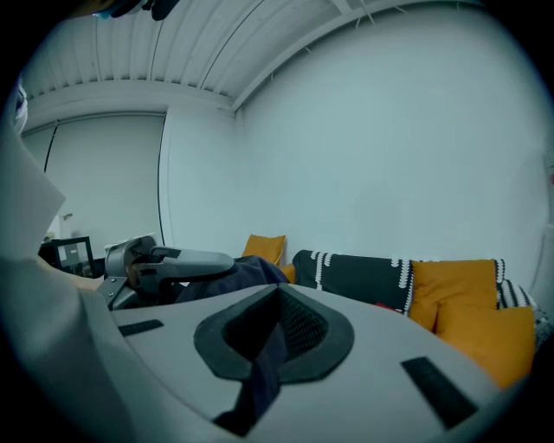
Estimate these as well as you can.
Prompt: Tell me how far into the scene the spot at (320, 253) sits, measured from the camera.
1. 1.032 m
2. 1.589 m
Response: 1

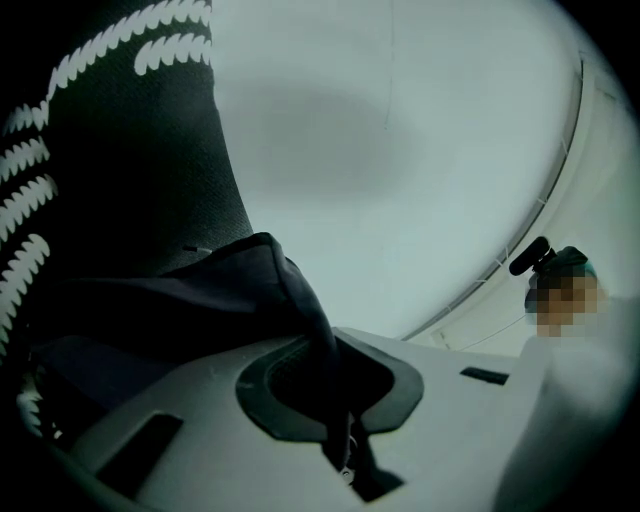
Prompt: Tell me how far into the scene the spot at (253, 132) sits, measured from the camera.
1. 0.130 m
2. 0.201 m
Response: 2

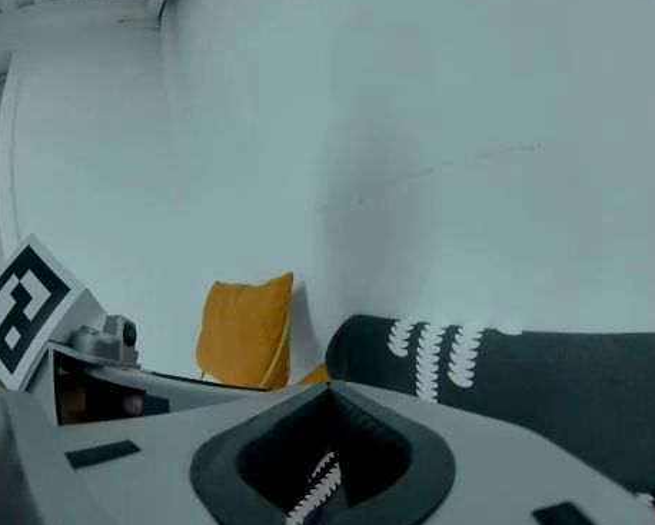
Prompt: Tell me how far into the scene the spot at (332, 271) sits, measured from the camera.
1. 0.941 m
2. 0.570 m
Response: 2

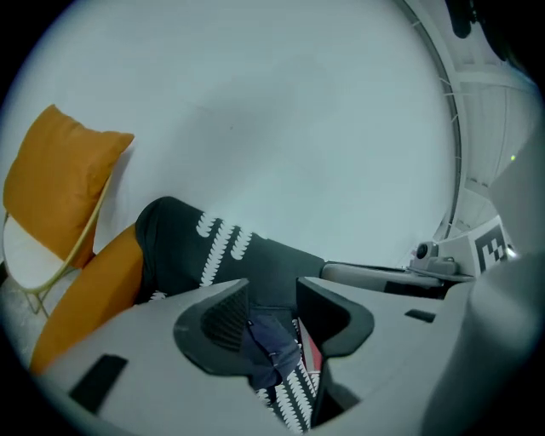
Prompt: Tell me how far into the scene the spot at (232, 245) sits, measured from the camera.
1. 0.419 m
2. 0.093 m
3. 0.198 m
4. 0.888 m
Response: 1

